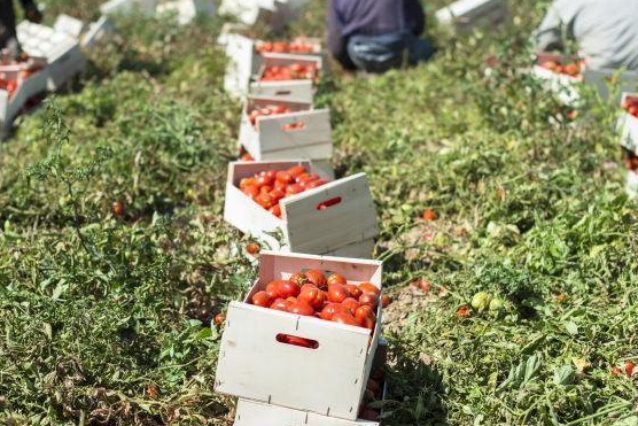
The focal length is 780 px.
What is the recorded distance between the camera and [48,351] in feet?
13.6

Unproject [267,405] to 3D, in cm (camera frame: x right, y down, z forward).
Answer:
(-24, 91, 367)

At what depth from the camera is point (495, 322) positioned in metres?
4.61

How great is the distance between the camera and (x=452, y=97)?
8205 millimetres

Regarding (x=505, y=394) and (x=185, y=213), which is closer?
(x=505, y=394)

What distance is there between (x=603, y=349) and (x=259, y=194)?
232cm

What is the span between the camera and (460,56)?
8802mm

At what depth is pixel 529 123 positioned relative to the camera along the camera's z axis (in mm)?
7056

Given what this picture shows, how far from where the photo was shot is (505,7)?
34.1 feet

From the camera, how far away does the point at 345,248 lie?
522cm

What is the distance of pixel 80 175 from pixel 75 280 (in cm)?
66

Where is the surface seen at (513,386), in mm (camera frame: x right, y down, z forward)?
(1004, 897, 4106)

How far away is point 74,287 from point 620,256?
11.0 feet

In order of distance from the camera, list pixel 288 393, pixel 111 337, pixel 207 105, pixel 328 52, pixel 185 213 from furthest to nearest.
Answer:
pixel 328 52
pixel 207 105
pixel 185 213
pixel 111 337
pixel 288 393

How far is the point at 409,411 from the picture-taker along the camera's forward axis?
4098mm

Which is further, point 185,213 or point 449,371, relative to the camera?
point 185,213

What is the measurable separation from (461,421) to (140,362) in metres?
1.80

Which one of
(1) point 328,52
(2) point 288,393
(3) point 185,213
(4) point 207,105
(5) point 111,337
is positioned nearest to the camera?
(2) point 288,393

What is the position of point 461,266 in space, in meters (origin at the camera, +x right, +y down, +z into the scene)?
(0.98, 0.37, 5.44)

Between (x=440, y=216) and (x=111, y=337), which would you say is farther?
(x=440, y=216)

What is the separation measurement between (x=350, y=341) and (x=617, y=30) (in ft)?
19.0

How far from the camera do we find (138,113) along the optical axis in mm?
7344

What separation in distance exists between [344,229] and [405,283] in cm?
57
